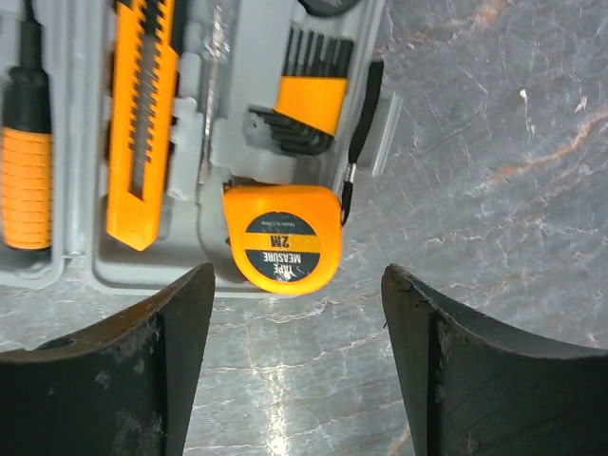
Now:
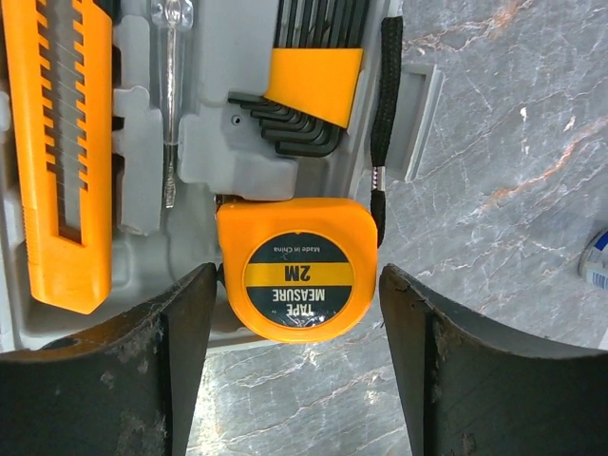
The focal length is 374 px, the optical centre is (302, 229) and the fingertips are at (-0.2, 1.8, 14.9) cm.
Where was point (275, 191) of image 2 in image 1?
[279, 177]
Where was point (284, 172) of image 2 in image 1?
[286, 164]
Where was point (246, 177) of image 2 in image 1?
[258, 165]
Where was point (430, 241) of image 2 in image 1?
[437, 210]
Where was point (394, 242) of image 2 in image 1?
[400, 208]
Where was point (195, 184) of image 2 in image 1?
[221, 167]
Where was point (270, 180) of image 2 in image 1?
[275, 169]
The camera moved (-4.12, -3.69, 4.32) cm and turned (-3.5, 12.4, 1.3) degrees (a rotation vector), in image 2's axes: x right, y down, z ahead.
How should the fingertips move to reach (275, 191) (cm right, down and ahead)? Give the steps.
In image 1: (279, 177)
Lens distortion: small
With the camera's turn undone = (279, 177) rotated by (3.5, -12.4, -1.3) degrees = (193, 152)
Parallax in x = 193 - 275 = -82 px
Pixels from centre = 193 - 302 = -109 px
Depth = (focal length * move right - pixels from centre * move ahead) / parallax = (374 * (-4.12) - (-109) * 4.32) / (-82) = (-1540.88 - (-470.88)) / (-82) = -1070 / (-82) = 13.0 cm
Right of the camera = (x - centre x) * depth / focal length = (275 - 302) * 13.0 / 374 = -0.9 cm
Down from the camera = (y - centre y) * depth / focal length = (191 - 229) * 13.0 / 374 = -1.3 cm
Offset = (right, down, depth) - fingertips = (-0.9, -1.3, 13.0) - (-0.2, 1.8, 14.9) = (-0.7, -3.1, -1.9) cm
Would closing now pinch that exact spot? no
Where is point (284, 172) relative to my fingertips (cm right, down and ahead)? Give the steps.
In image 1: (286, 164)
Lens distortion: small
With the camera's turn undone = (286, 164) rotated by (3.5, -12.4, -1.3) degrees = (200, 139)
Parallax in x = 200 - 284 = -84 px
Pixels from centre = 200 - 302 = -102 px
Depth = (focal length * move right - pixels from centre * move ahead) / parallax = (374 * (-4.12) - (-102) * 4.32) / (-84) = (-1540.88 - (-440.64)) / (-84) = -1100.24 / (-84) = 13.1 cm
Right of the camera = (x - centre x) * depth / focal length = (284 - 302) * 13.1 / 374 = -0.6 cm
Down from the camera = (y - centre y) * depth / focal length = (172 - 229) * 13.1 / 374 = -2.0 cm
Offset = (right, down, depth) - fingertips = (-0.6, -2.0, 13.1) - (-0.2, 1.8, 14.9) = (-0.4, -3.8, -1.8) cm
Would closing now pinch that exact spot? no
